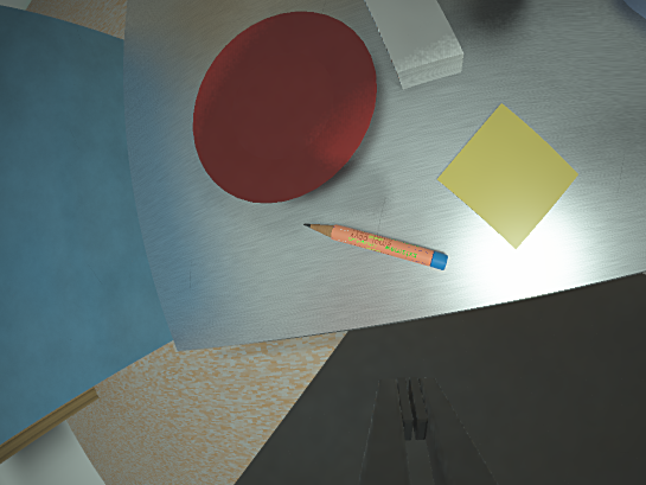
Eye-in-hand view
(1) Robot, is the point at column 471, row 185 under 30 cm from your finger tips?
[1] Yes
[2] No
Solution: 1
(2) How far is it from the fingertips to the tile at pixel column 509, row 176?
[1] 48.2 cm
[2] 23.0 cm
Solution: 2
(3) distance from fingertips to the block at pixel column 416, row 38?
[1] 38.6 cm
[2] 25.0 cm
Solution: 2
